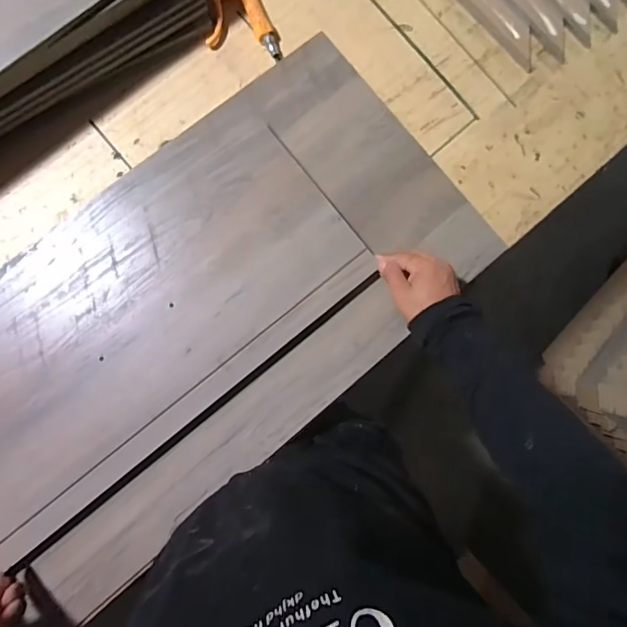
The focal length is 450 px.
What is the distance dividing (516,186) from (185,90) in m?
0.44

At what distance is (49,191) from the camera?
533mm

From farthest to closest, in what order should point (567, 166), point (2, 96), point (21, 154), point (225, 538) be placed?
point (567, 166)
point (21, 154)
point (2, 96)
point (225, 538)

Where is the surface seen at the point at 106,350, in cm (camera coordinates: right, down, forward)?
(-23.2, 4.0, 50.3)

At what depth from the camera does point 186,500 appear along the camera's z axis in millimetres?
518

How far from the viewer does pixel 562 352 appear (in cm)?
128.1

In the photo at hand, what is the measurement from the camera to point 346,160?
554 millimetres

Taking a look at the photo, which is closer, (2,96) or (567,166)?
(2,96)

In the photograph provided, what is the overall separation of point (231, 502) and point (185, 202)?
1.087 ft

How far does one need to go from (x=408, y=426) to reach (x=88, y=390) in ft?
3.23

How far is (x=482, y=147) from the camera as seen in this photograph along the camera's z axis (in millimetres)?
575

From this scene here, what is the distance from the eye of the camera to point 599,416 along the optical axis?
1.15 metres

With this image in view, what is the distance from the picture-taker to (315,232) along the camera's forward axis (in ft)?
1.74

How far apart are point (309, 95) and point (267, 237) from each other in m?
0.20

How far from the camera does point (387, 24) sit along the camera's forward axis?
22.75 inches

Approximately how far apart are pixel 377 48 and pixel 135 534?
66.2 centimetres

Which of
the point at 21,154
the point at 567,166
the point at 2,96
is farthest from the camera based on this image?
the point at 567,166

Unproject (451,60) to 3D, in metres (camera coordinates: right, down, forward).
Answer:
(0.183, -0.337, 0.579)

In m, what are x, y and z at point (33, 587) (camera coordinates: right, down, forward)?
(-0.302, 0.293, 0.496)

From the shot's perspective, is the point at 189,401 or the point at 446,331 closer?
the point at 446,331

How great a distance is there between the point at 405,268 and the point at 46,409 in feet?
1.38

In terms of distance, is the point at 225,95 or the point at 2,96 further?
the point at 225,95

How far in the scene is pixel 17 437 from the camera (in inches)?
19.08
